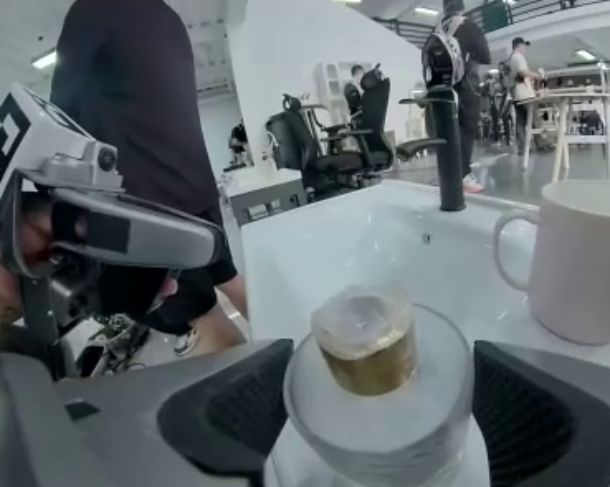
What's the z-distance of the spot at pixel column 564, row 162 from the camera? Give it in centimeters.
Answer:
154.2 centimeters.
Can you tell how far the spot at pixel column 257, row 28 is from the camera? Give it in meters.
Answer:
2.846 meters.
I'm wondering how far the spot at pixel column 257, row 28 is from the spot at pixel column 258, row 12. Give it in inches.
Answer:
10.7 inches.
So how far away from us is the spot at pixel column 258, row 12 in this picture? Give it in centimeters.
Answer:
276.9 centimeters.
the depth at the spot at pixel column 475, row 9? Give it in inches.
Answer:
132.0 inches.
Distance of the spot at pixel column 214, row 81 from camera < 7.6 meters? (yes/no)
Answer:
Yes.
